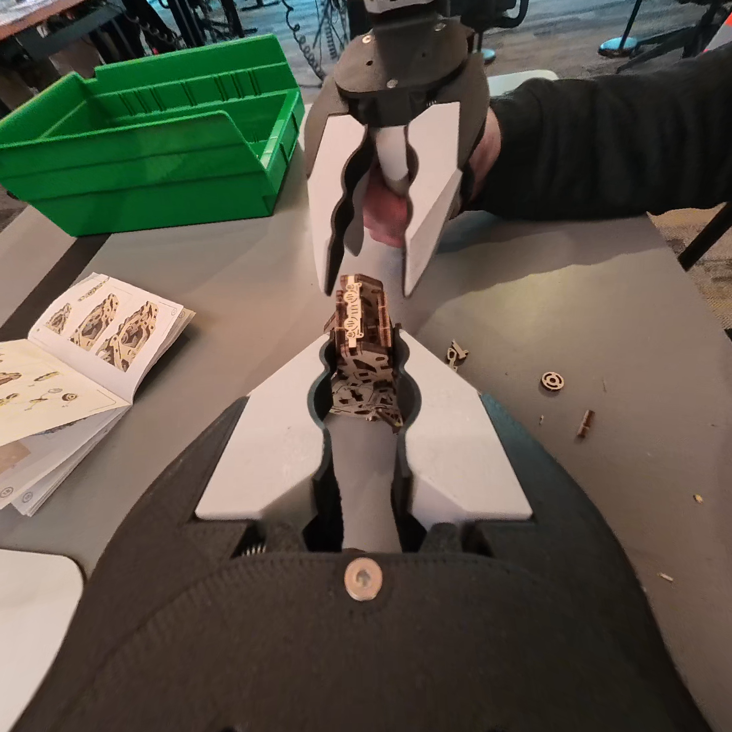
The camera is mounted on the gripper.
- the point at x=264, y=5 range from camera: 3.81 metres
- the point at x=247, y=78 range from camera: 0.39 metres
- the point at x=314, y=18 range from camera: 3.21 metres
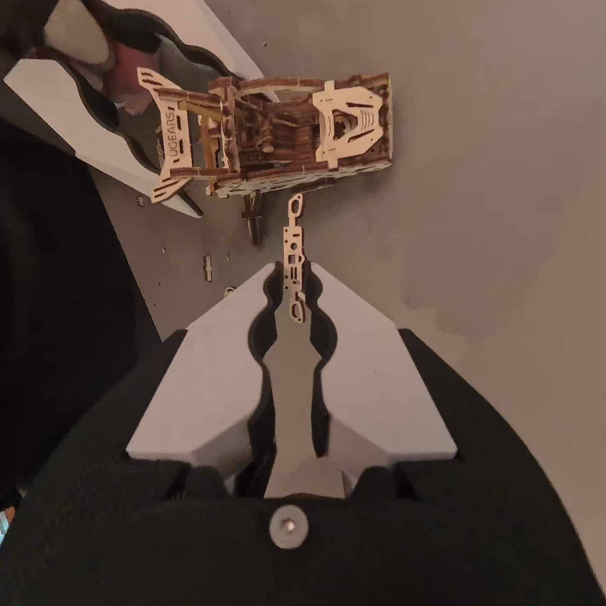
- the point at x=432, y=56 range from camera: 0.14 metres
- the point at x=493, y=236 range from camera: 0.14 metres
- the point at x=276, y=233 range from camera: 0.21 metres
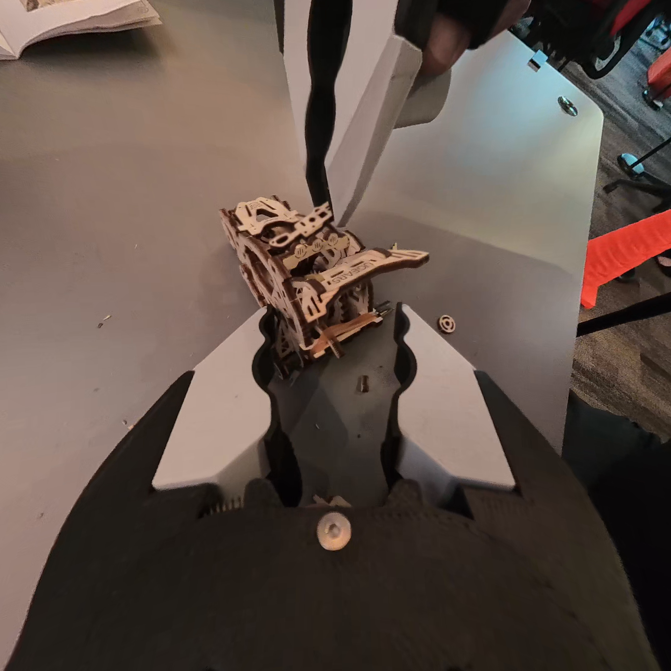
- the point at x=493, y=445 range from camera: 0.07 metres
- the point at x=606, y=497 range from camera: 0.19 metres
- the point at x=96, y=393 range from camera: 0.13 metres
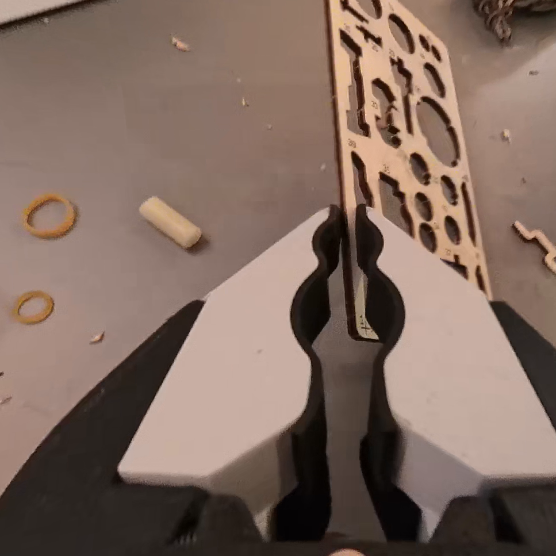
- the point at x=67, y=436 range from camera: 0.08 metres
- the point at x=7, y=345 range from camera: 0.19 metres
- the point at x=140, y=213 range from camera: 0.21 metres
